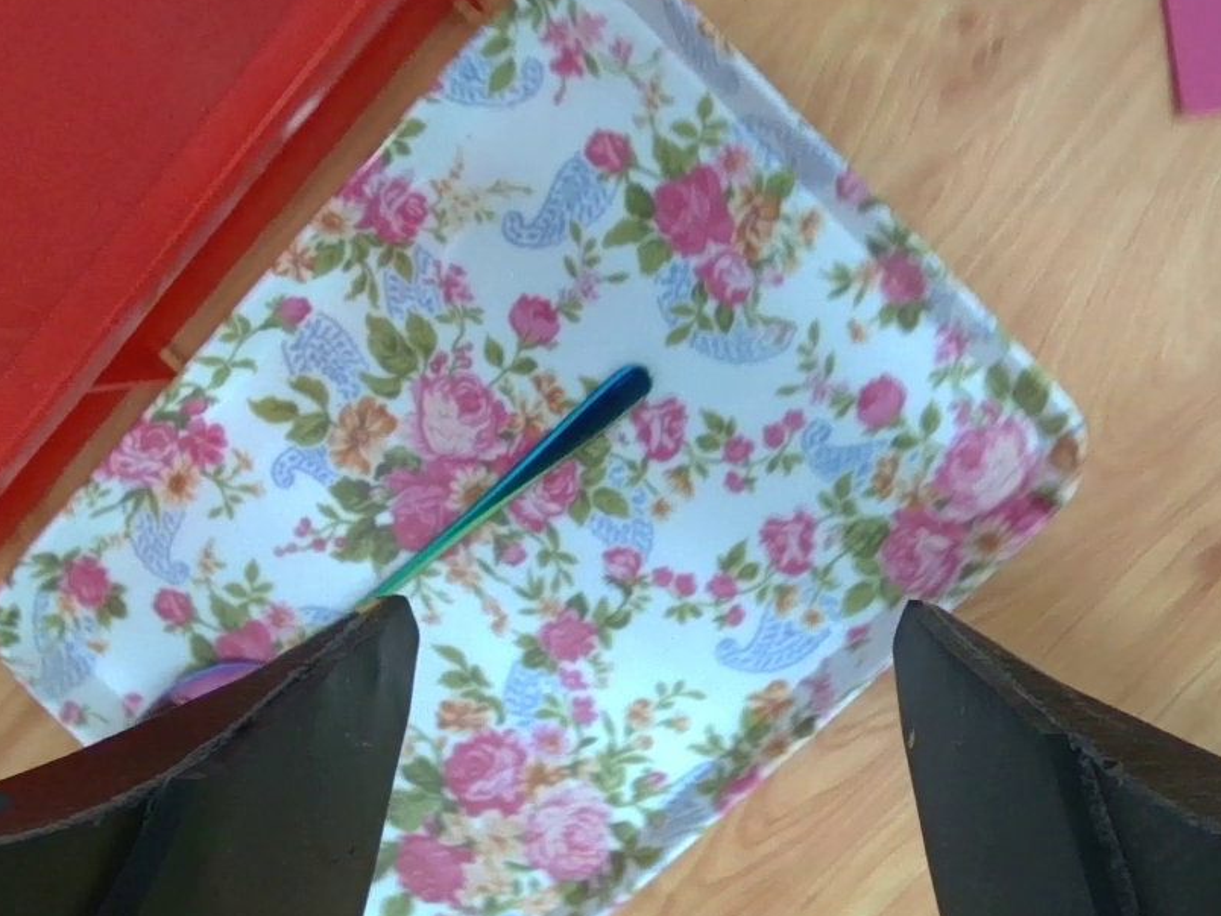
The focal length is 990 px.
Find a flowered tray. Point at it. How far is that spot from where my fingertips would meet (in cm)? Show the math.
Where the fingertips would meet: pixel (655, 635), depth ≈ 14.9 cm
Flowered tray: pixel (816, 523), depth ≈ 30.5 cm
Ahead = object depth − fingertip depth = 30.5 − 14.9 = 15.6 cm
Right of the fingertips ≈ 4.9 cm
Down from the fingertips ≈ -1.5 cm
Distance = √(ahead² + right² + down²) = √(15.6² + 4.9² + (-1.5)²) = 16.4 cm
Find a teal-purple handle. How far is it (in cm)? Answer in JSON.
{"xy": [515, 477], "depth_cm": 30.7}
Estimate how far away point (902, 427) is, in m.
0.298
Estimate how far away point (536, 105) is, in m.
0.292
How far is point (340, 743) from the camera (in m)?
0.116
